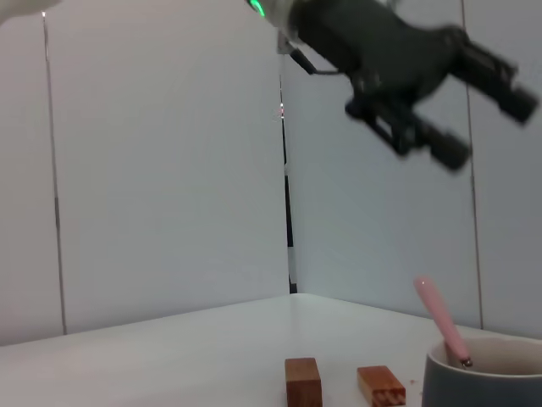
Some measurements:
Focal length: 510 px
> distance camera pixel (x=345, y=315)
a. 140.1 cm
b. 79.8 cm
b
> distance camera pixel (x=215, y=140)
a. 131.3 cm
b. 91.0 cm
b
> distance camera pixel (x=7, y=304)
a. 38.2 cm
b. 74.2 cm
b
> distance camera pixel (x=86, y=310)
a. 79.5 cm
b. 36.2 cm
a
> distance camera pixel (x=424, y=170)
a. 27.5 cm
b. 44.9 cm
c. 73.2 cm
c
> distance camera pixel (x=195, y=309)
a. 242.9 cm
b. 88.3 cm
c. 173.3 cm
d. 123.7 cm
b
